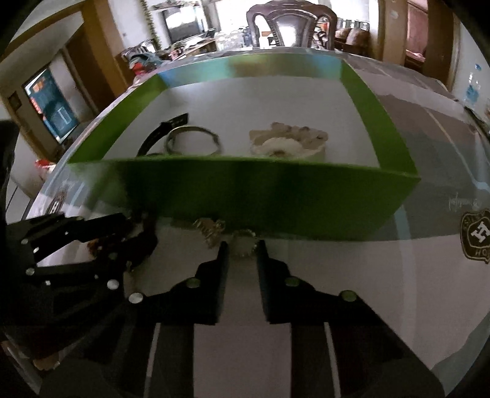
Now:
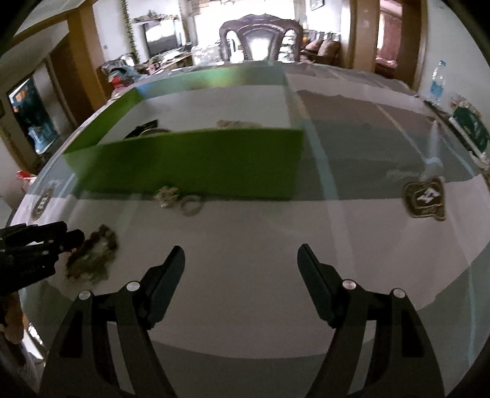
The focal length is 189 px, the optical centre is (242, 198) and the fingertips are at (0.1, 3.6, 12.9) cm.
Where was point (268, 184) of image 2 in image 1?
[347, 227]
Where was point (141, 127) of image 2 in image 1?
[167, 124]
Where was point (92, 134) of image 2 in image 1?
[106, 131]
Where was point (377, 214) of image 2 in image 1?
[441, 255]
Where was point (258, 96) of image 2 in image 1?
[308, 92]
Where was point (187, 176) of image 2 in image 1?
[237, 205]
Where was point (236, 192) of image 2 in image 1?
[304, 232]
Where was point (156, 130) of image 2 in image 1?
[187, 128]
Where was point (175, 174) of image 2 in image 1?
[220, 201]
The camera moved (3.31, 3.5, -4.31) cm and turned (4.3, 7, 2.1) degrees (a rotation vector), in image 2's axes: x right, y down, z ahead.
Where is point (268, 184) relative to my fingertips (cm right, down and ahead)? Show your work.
Same point in image 1: (347, 227)
Lens distortion: too large to triangulate
Depth by eye ≈ 15.1 cm
Right of the camera = (x - centre x) * depth / focal length = (268 - 242) * 15.1 / 189 = 2.1 cm
Down from the camera = (y - centre y) * depth / focal length = (184 - 198) * 15.1 / 189 = -1.1 cm
From the fingertips = (right, down, depth) - fingertips = (2.1, -1.1, 15.1) - (0.1, 3.6, 12.9) = (2.0, -4.7, 2.2) cm
Is that point where the fingertips would close? no
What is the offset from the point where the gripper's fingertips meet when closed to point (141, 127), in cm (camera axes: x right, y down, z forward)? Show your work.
Same point in image 1: (167, 124)
Lens distortion: too large to triangulate
Depth by eye ≈ 23.7 cm
Right of the camera ≈ -14.9 cm
Down from the camera ≈ -10.6 cm
From the fingertips = (right, down, depth) - fingertips = (-14.9, -10.6, 23.7) - (0.1, 3.6, 12.9) = (-15.0, -14.2, 10.8) cm
Is that point where the fingertips would close? no
